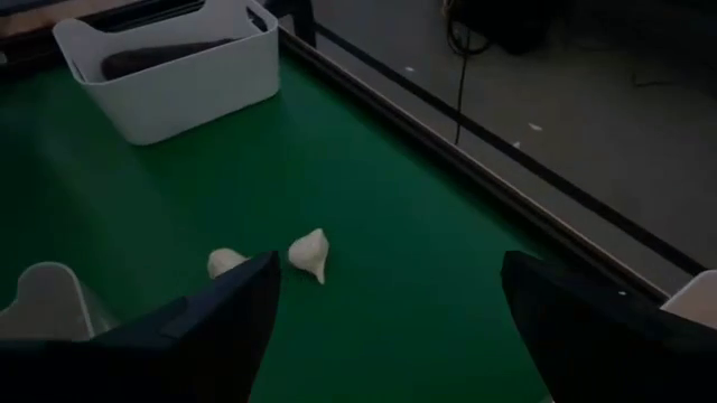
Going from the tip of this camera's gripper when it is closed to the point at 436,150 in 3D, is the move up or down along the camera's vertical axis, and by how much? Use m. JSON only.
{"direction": "up", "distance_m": 0.072}

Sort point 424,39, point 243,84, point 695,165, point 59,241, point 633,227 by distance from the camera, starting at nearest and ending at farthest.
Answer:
1. point 59,241
2. point 243,84
3. point 633,227
4. point 695,165
5. point 424,39

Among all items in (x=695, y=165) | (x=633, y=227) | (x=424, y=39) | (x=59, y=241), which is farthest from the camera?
(x=424, y=39)

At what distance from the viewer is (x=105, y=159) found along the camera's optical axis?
36.1cm

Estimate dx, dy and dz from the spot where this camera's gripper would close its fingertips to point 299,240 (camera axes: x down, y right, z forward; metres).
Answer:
(0.010, -0.059, 0.172)

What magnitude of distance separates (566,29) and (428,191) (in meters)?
2.412

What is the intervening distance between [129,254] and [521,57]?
7.095ft

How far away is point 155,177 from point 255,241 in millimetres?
131

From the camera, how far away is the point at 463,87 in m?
1.797

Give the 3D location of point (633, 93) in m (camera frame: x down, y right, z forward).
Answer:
(-0.563, 1.384, 1.833)

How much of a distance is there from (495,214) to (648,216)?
1.416 m

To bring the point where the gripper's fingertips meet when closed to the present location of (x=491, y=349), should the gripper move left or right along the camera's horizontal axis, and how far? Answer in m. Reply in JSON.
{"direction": "right", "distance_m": 0.081}

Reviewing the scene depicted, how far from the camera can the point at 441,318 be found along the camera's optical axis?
270 mm

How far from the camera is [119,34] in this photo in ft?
1.302

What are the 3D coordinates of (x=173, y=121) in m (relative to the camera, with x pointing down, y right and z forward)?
(-0.084, -0.193, 0.369)

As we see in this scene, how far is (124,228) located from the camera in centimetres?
31.3

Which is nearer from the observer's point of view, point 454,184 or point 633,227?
point 454,184

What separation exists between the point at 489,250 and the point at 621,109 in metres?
1.921

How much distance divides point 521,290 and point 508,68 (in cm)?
209.6

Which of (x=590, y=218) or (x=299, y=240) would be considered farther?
(x=590, y=218)

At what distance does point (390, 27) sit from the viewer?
2.148 metres

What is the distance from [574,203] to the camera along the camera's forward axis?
1.396 metres

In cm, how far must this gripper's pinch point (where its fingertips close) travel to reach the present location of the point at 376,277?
18.5

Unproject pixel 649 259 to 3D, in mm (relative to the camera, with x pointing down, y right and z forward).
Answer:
(194, 1007, 1260)

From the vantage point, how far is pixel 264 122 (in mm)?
402

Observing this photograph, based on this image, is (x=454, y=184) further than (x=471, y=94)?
No

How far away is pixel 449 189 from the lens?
0.348m
